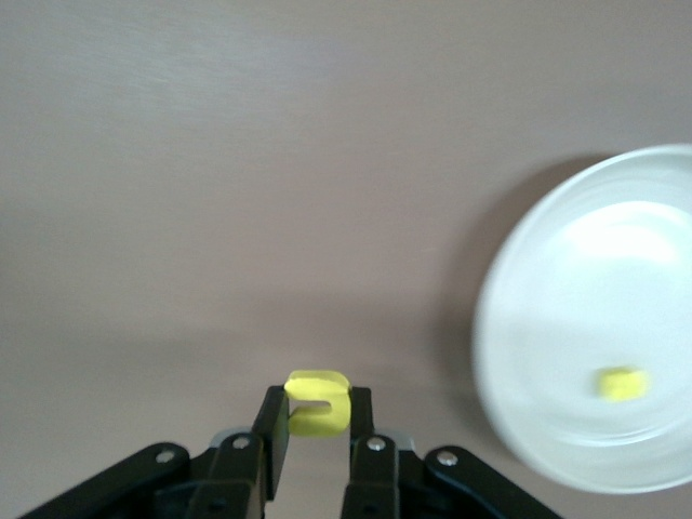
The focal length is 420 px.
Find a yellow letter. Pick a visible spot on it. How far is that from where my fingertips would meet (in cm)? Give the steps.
Where the fingertips would meet: pixel (321, 413), depth ≈ 16.4 cm
Yellow letter: pixel (318, 397), depth ≈ 15.0 cm
Ahead = object depth − fingertip depth = 15.0 − 16.4 = -1.4 cm
Right of the fingertips ≈ 0.0 cm
Down from the fingertips ≈ -1.1 cm
Straight-line distance = √(ahead² + right² + down²) = √((-1.4)² + 0.0² + (-1.1)²) = 1.8 cm
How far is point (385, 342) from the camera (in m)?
0.244
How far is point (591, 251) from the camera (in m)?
0.237
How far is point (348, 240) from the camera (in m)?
0.233
